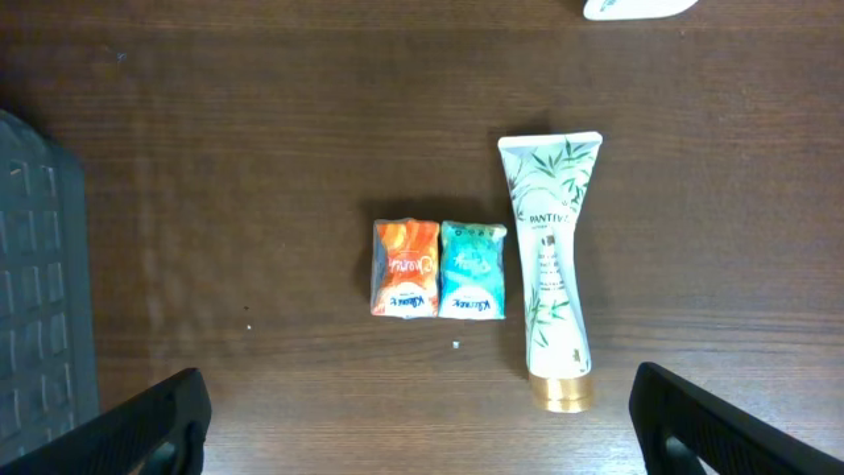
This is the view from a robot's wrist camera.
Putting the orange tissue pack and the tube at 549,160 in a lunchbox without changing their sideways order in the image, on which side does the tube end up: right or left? right
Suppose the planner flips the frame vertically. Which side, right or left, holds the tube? right
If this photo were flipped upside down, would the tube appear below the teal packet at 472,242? yes
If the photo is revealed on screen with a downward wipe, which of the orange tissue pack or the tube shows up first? the tube
